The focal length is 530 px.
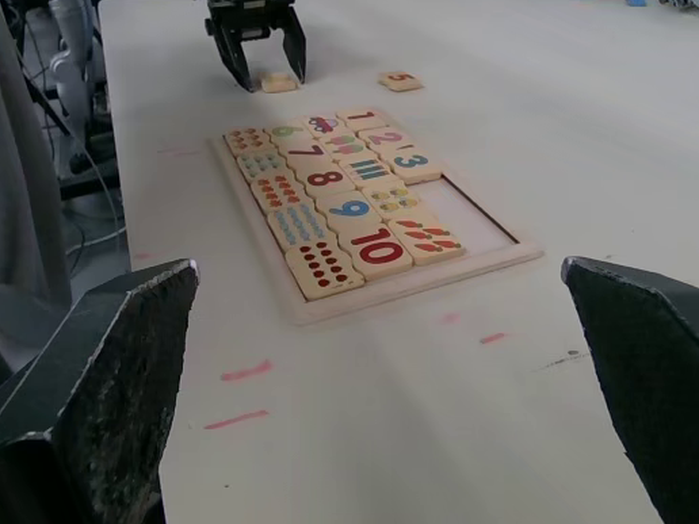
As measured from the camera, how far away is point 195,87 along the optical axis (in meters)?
0.454

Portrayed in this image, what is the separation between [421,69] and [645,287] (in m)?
0.435

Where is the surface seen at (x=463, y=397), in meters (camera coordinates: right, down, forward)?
(0.042, 0.050, 0.198)

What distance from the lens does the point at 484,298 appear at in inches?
9.39

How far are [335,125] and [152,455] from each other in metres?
0.326

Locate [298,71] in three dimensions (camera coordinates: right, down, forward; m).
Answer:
(-0.045, -0.168, 0.458)

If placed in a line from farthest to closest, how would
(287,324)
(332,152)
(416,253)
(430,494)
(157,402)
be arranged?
(332,152)
(416,253)
(287,324)
(430,494)
(157,402)

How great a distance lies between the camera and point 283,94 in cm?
43.7

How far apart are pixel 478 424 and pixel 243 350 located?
9.5 cm

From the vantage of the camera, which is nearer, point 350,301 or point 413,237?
point 350,301

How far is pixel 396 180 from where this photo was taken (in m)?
0.315

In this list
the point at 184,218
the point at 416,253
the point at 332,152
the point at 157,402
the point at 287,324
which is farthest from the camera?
the point at 332,152

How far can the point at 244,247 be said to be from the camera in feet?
0.880

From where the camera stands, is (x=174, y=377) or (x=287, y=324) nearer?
(x=174, y=377)

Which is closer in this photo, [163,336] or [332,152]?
[163,336]

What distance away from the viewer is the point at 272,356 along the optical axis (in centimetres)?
21.3

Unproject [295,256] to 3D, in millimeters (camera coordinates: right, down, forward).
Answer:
(-26, -2, 257)

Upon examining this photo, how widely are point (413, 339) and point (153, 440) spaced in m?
0.153

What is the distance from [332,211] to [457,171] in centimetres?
9.2

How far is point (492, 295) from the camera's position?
9.45 inches

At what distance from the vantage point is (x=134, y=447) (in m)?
0.070

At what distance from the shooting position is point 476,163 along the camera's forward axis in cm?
33.7

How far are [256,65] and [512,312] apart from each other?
0.372 meters
